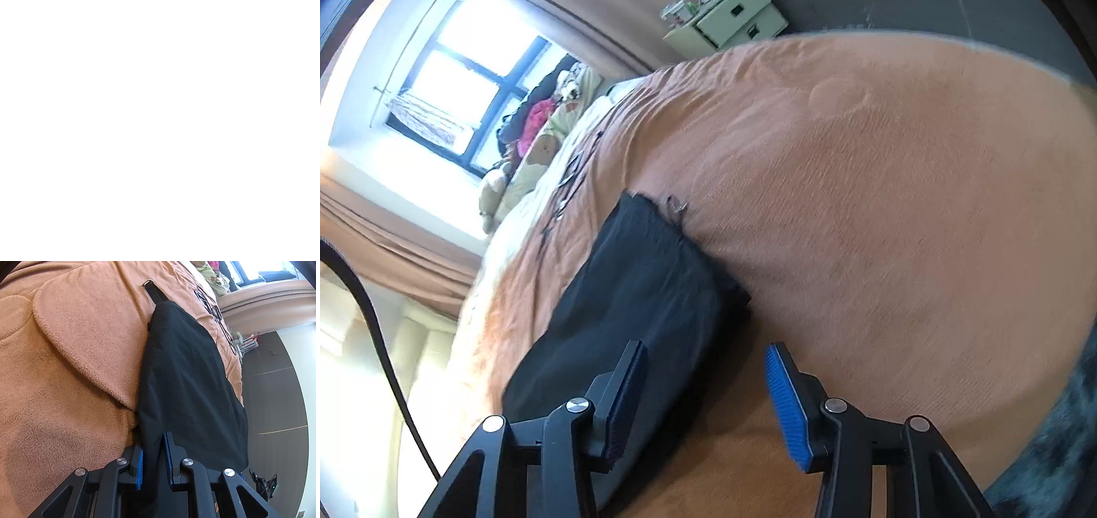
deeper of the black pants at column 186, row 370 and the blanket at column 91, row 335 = black pants
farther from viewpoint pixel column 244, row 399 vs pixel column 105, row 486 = pixel column 244, row 399
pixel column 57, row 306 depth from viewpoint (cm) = 7.7
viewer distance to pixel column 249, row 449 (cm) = 106.8
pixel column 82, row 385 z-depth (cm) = 8.9
